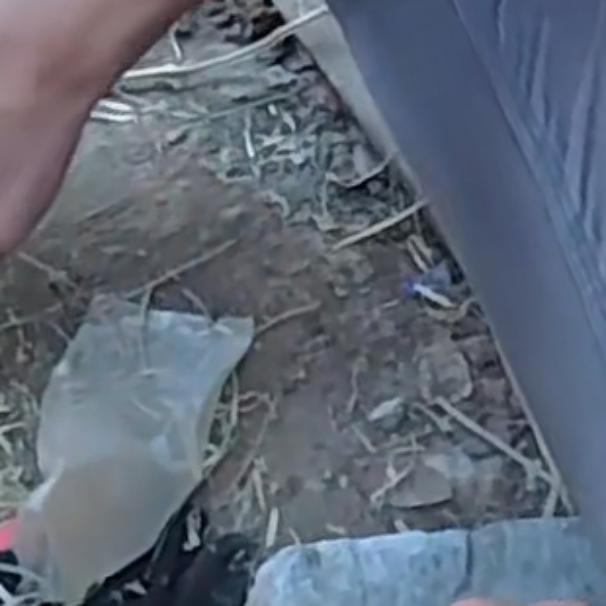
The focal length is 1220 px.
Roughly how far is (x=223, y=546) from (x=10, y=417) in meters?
0.133

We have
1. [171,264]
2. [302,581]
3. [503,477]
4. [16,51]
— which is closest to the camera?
[16,51]

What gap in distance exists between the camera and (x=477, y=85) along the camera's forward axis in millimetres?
422

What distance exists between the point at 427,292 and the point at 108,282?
0.177 m

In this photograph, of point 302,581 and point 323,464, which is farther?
point 323,464

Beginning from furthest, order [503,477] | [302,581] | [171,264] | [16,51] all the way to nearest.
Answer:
[171,264] > [503,477] > [302,581] > [16,51]

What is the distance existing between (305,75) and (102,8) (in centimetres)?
38.1

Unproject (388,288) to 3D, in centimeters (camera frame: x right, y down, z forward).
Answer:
(4.8, -0.9, 68.6)

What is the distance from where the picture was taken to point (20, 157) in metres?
0.380

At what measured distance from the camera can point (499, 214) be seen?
418 mm

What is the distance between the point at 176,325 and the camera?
0.665 m

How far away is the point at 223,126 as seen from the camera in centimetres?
74.3

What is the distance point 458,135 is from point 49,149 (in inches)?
5.69

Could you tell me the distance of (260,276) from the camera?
0.693 meters

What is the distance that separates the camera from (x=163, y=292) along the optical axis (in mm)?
684

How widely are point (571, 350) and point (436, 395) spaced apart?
25.7cm

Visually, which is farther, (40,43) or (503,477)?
(503,477)

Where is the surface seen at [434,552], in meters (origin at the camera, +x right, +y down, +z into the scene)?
(0.054, 0.101, 0.509)

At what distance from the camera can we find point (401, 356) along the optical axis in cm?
66.5

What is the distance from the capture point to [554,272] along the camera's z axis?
39.9 cm

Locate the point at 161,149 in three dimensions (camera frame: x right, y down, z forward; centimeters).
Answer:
(-8.5, -9.3, 73.3)

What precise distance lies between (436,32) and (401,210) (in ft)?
0.907
